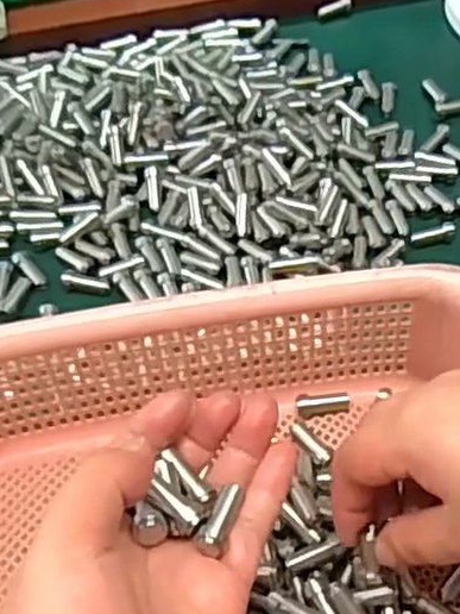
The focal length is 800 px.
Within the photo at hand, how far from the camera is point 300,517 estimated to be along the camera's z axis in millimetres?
346

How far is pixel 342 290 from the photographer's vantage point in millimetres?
363

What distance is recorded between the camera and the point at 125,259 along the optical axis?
1.570ft

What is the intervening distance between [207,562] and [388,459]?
0.073m

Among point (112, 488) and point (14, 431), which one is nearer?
point (112, 488)

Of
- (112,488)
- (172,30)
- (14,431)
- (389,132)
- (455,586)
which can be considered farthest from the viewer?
(172,30)

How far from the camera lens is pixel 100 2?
2.007ft

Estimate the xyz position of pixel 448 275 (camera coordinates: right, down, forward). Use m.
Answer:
(0.099, -0.014, 0.359)

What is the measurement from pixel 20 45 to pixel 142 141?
129 millimetres

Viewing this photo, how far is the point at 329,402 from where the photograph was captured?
39.6 centimetres

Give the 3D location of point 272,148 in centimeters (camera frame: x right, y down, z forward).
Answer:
(2.8, -9.8, 51.0)

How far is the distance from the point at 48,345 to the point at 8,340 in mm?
16

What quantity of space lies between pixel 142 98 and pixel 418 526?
354mm

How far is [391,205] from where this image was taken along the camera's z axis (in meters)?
0.496

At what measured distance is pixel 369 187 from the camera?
0.504m

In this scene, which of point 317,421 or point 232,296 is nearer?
point 232,296

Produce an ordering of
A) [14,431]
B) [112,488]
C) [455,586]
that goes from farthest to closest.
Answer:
[14,431] > [455,586] > [112,488]

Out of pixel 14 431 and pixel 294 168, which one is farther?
pixel 294 168

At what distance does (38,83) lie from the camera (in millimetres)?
566

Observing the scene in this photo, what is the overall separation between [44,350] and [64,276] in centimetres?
11.8

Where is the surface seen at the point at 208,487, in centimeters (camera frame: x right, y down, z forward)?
(-0.7, 6.5, 28.7)

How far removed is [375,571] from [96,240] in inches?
10.32

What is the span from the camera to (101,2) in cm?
61.2
